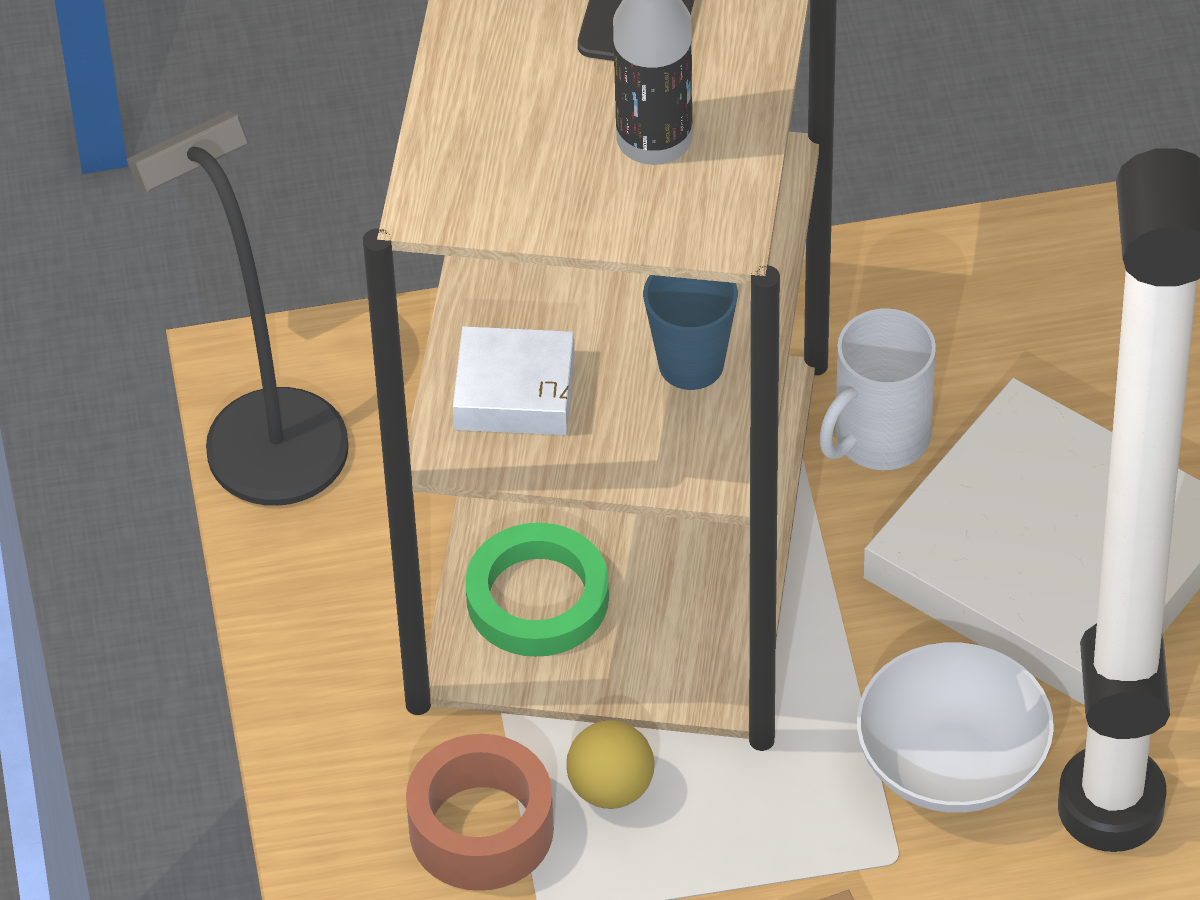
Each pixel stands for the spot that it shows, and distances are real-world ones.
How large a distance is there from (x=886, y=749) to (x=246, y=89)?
1.904 m

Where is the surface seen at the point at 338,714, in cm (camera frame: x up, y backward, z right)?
(-20.4, -389.5, -20.2)

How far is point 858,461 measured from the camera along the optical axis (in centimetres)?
402.7

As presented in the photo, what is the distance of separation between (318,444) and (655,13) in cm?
76.2

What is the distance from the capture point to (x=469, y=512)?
3995 millimetres

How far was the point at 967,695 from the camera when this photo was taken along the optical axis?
12.718 feet

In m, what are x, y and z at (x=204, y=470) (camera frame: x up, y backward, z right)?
(-0.016, -4.040, -0.316)

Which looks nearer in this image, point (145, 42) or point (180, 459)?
point (180, 459)

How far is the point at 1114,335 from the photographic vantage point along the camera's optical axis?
410.4 centimetres

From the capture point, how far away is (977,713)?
3.874 metres

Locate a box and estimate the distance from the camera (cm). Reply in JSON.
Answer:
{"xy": [1022, 536], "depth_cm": 393.2}

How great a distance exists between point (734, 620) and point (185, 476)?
1.405 meters

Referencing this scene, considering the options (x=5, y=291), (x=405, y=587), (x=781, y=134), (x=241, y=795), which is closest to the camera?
(x=781, y=134)

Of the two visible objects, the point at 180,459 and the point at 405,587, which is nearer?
the point at 405,587

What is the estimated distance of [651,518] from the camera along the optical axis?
3.987 metres

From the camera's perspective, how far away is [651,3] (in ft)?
11.062

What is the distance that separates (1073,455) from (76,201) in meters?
1.765

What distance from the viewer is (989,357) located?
4.093m
